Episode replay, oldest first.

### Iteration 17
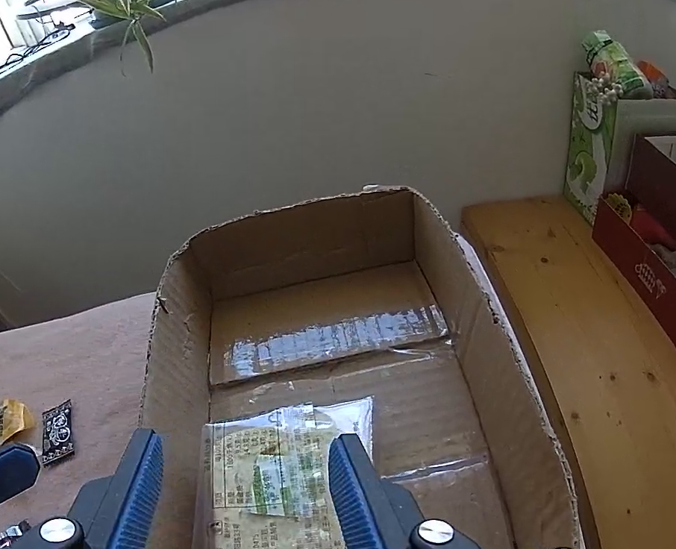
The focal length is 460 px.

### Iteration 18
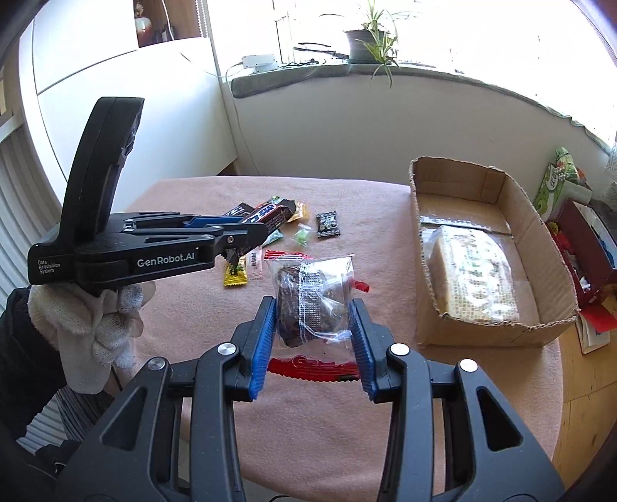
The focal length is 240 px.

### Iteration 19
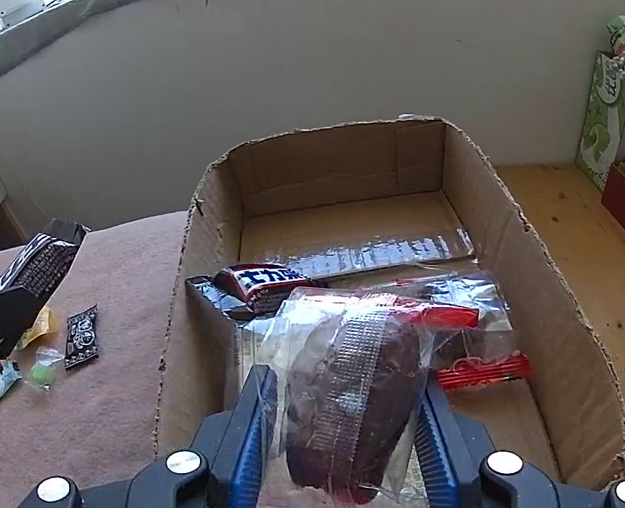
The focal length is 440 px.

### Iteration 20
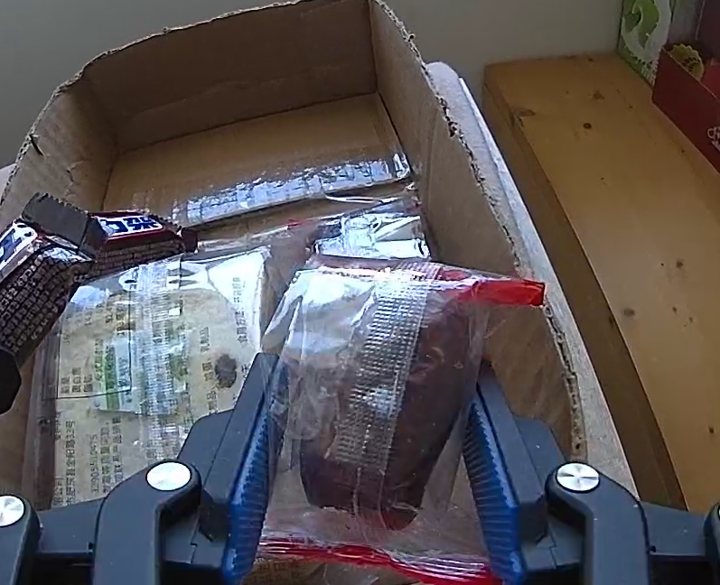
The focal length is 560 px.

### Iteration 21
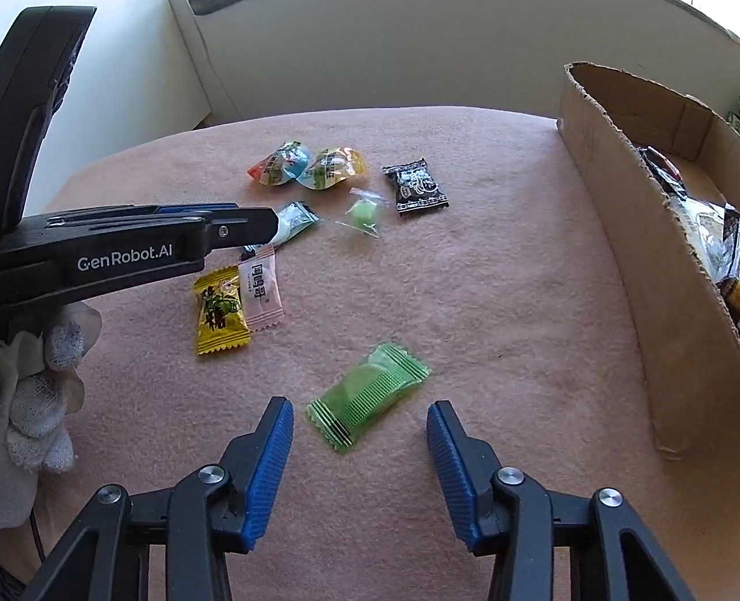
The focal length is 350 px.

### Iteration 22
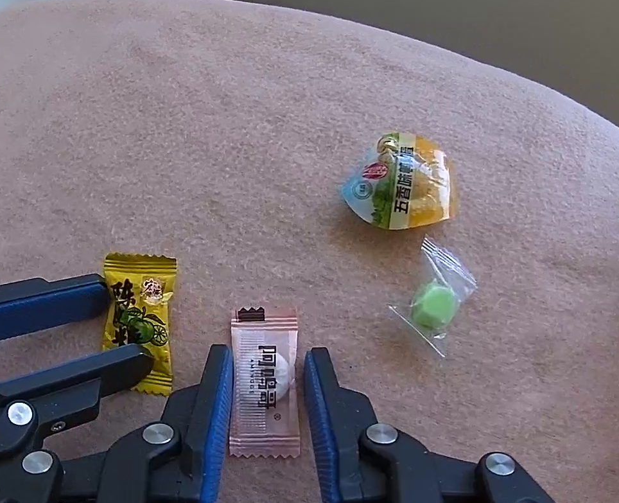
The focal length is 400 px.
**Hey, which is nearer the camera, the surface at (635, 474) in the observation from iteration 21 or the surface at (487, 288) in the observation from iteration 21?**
the surface at (635, 474) in the observation from iteration 21

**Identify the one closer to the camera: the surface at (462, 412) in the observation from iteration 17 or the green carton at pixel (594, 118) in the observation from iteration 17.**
the surface at (462, 412) in the observation from iteration 17

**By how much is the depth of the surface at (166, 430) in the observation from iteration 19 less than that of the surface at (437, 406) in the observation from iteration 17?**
94 mm

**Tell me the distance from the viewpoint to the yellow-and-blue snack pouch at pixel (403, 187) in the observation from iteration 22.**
about 135 mm

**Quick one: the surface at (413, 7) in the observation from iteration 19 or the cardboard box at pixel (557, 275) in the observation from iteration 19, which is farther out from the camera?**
the surface at (413, 7) in the observation from iteration 19

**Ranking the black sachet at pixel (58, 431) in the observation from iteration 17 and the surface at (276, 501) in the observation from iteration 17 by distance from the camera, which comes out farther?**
the black sachet at pixel (58, 431) in the observation from iteration 17

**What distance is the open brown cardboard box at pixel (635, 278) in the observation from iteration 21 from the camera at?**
about 131 mm

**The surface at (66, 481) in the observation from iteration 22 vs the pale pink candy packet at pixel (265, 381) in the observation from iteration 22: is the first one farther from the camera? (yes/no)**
no

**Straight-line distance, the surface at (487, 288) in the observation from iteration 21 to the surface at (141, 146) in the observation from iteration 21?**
about 411 mm

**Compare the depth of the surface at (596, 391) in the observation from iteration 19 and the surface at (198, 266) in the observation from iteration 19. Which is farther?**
the surface at (198, 266) in the observation from iteration 19

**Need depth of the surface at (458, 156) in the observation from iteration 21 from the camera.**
about 220 mm

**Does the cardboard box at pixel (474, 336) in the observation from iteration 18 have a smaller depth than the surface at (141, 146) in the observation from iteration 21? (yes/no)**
yes

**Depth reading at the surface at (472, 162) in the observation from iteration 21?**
about 213 mm

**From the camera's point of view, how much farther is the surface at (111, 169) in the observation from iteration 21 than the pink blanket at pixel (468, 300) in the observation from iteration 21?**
about 159 mm

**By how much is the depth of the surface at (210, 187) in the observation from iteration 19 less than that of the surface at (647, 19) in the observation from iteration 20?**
330 mm

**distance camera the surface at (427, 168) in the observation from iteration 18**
about 309 mm

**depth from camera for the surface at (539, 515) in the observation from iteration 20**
about 75 mm

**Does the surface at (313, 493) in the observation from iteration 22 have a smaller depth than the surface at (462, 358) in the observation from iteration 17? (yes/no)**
yes

